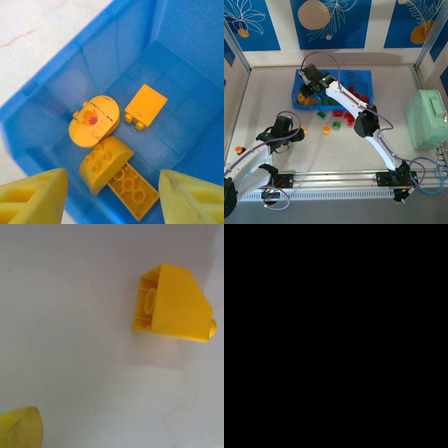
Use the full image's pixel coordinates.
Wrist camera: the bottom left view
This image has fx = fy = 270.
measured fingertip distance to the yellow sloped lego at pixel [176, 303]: 5.3cm
